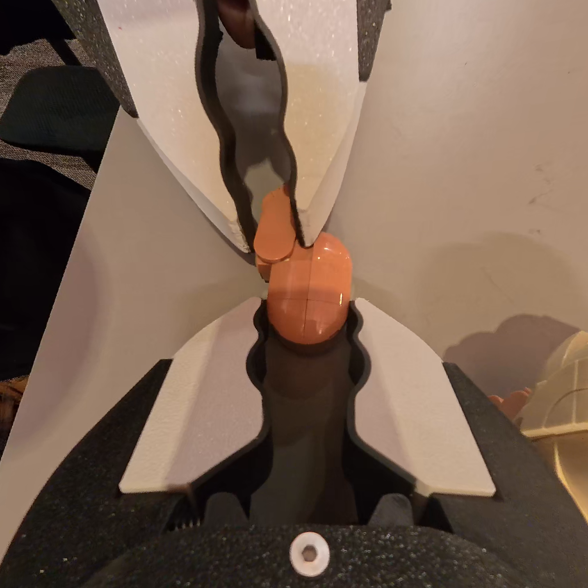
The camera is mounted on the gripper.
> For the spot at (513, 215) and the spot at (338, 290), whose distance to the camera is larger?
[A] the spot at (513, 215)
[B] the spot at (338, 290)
A
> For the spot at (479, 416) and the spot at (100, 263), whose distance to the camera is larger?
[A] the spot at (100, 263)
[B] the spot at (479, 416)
A
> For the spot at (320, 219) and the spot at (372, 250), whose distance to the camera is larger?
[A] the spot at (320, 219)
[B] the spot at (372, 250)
B
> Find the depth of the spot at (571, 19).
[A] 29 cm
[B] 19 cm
B
